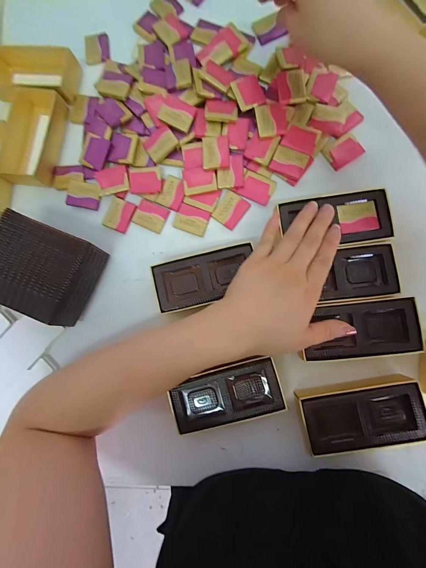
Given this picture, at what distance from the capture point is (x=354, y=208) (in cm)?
27.2

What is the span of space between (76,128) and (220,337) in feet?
1.105

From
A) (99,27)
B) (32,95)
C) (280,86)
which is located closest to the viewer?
(280,86)

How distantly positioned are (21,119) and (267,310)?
15.66 inches

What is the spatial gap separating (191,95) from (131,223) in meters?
0.171

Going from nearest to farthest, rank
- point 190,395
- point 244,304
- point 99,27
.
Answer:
point 244,304, point 190,395, point 99,27

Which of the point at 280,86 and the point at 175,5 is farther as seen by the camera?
the point at 175,5

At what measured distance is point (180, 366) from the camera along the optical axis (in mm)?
249

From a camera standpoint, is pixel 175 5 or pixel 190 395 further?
pixel 175 5

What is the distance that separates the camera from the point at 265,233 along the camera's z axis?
27.4 cm

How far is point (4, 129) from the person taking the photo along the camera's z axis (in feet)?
1.048

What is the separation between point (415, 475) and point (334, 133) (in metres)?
0.386

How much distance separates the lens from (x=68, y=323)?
28.9 cm

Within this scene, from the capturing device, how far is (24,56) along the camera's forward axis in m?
0.368

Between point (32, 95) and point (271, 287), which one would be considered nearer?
point (271, 287)

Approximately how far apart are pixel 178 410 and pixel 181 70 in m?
0.399

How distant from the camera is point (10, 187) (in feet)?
1.091

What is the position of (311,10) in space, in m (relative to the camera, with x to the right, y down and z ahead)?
(0.085, -0.237, 0.223)

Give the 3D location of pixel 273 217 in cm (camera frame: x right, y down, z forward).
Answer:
(6.5, -7.1, 27.7)

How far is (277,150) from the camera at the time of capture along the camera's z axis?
0.305m

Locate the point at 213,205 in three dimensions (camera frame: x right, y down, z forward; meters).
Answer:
(0.001, -0.095, 0.311)

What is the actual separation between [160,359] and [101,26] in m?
0.698

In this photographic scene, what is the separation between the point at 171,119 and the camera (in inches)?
12.19
